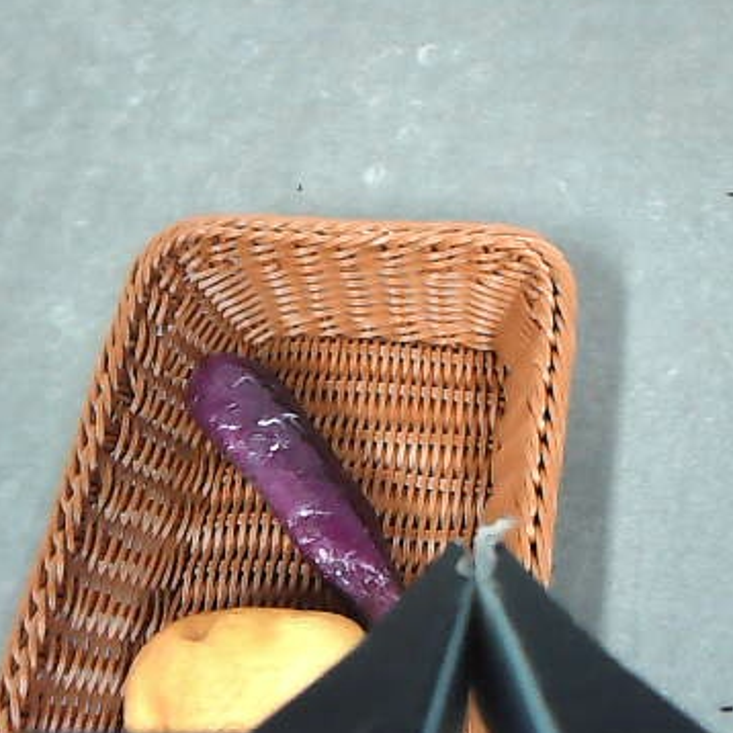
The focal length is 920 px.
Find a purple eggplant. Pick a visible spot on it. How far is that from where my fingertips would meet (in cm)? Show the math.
Where the fingertips would meet: pixel (486, 560), depth ≈ 13.4 cm
Purple eggplant: pixel (240, 404), depth ≈ 37.6 cm
Forward = object depth − fingertip depth = 37.6 − 13.4 = 24.2 cm
Right of the fingertips ≈ -10.0 cm
Down from the fingertips ≈ -1.7 cm
Total distance = √(forward² + right² + down²) = √(24.2² + (-10.0)² + (-1.7)²) = 26.2 cm
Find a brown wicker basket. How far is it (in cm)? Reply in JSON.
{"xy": [422, 338], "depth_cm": 42.6}
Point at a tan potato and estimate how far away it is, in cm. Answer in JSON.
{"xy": [213, 672], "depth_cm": 31.8}
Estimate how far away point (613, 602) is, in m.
0.385
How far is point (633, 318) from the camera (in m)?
0.437
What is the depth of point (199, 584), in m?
0.388
